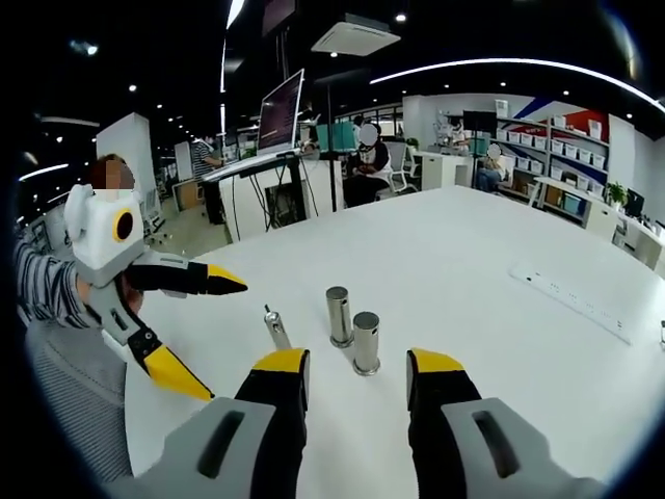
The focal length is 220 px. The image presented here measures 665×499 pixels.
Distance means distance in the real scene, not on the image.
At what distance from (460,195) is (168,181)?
5704 mm

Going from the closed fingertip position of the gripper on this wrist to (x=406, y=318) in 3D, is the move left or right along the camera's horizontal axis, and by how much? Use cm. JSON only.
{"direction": "right", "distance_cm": 6.5}

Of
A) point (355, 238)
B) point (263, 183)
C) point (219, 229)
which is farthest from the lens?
point (219, 229)

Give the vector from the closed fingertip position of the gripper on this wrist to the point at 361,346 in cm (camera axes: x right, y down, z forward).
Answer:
(0.7, 1.1, 3.6)

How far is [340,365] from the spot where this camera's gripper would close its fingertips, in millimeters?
78

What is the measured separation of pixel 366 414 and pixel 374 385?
1.18 inches

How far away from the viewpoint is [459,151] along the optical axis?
3480mm

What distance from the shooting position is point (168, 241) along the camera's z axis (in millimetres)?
2508

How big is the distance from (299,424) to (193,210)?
5.079 meters

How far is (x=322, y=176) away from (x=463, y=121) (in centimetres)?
284.2

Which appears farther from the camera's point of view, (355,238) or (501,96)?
(501,96)

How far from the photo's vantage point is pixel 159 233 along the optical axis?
9.535 ft

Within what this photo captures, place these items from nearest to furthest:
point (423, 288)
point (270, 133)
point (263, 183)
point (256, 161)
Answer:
1. point (423, 288)
2. point (256, 161)
3. point (270, 133)
4. point (263, 183)

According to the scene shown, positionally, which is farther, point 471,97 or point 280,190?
point 471,97

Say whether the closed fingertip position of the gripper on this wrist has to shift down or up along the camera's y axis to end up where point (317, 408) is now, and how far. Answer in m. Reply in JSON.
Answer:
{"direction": "down", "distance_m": 0.066}

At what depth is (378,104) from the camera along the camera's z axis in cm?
501.4

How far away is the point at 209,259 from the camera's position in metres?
0.396

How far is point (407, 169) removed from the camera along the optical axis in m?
3.360

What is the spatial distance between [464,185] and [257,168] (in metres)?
3.643

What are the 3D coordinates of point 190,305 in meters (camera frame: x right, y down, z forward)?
(-0.237, 0.078, 0.267)

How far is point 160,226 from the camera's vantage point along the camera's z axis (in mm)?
3135

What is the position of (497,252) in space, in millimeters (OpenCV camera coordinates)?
(291, -4, 353)

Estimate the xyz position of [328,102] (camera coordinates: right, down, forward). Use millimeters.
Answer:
(-143, -1240, 1488)

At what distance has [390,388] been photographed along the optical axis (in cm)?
16.4

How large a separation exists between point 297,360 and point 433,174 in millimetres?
3447

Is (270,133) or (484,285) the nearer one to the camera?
(484,285)

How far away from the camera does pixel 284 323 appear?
0.241 meters
